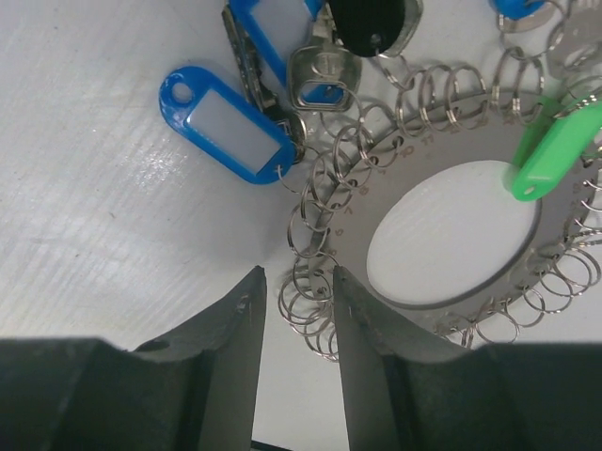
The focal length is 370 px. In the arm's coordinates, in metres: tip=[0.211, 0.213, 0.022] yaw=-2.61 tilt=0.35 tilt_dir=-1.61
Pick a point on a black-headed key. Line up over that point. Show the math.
Black-headed key: pixel (372, 19)
Spot straight below the gripper: (293, 256)
Offset right in the picture ~ 0.024 m
Offset up in the picture ~ 0.089 m
Picture right, in the arm's axes = (cos(yaw), sin(yaw)) = (cos(-2.61), sin(-2.61)) = (-0.862, -0.507)
Picture up, in the arm's axes = (-sin(yaw), cos(yaw)) = (0.507, -0.862)
Move = offset right * picture right + offset up * picture up = 0.024 * (-0.862, -0.507) + 0.089 * (0.507, -0.862) = (0.024, -0.089) m
New position = tip + move = (0.211, 0.213) + (0.024, -0.089) = (0.235, 0.124) m
Length of the move = sqrt(0.024**2 + (-0.089)**2) = 0.092 m
Lined up to begin with (within 0.02 m)? 0.092 >= 0.02, so no
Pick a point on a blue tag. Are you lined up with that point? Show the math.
Blue tag: pixel (227, 127)
Spot straight below the gripper: (293, 256)
Offset right in the picture ~ -0.022 m
Offset up in the picture ~ 0.059 m
Picture right, in the arm's axes = (cos(yaw), sin(yaw)) = (cos(-2.61), sin(-2.61)) = (-0.862, -0.507)
Picture up, in the arm's axes = (-sin(yaw), cos(yaw)) = (0.507, -0.862)
Move = offset right * picture right + offset up * picture up = -0.022 * (-0.862, -0.507) + 0.059 * (0.507, -0.862) = (0.049, -0.040) m
New position = tip + move = (0.211, 0.213) + (0.049, -0.040) = (0.260, 0.173) m
Length of the move = sqrt(0.049**2 + (-0.040)**2) = 0.063 m
Lined up (within 0.02 m)? 0.063 >= 0.02, so no
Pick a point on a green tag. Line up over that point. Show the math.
Green tag: pixel (555, 151)
Spot straight below the gripper: (293, 256)
Offset right in the picture ~ 0.103 m
Offset up in the picture ~ 0.044 m
Picture right, in the arm's axes = (cos(yaw), sin(yaw)) = (cos(-2.61), sin(-2.61)) = (-0.862, -0.507)
Picture up, in the arm's axes = (-sin(yaw), cos(yaw)) = (0.507, -0.862)
Move = offset right * picture right + offset up * picture up = 0.103 * (-0.862, -0.507) + 0.044 * (0.507, -0.862) = (-0.066, -0.090) m
New position = tip + move = (0.211, 0.213) + (-0.066, -0.090) = (0.145, 0.123) m
Length of the move = sqrt((-0.066)**2 + (-0.090)**2) = 0.112 m
Lined up to begin with (within 0.02 m)? 0.112 >= 0.02, so no
